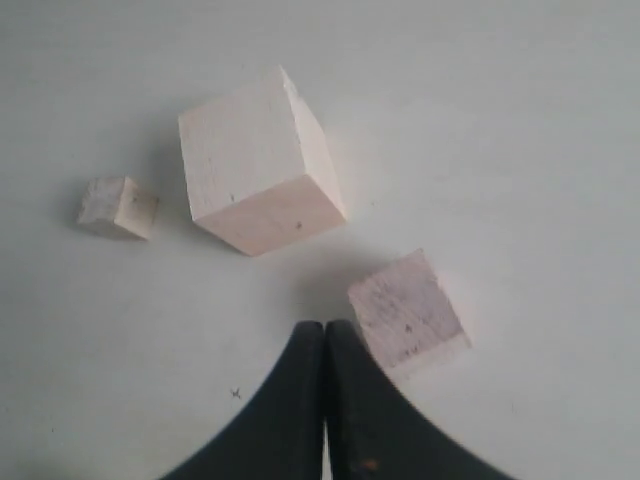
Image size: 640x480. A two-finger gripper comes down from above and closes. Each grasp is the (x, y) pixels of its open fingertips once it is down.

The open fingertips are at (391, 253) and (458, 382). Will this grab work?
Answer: Yes

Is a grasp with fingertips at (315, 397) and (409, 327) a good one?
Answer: No

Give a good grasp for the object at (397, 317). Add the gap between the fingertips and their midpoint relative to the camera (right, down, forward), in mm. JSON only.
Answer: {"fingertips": [[361, 348], [469, 290]], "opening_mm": 71, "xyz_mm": [56, 58, 288]}

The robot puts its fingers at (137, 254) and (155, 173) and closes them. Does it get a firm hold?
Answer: Yes

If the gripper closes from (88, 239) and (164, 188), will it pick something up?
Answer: Yes

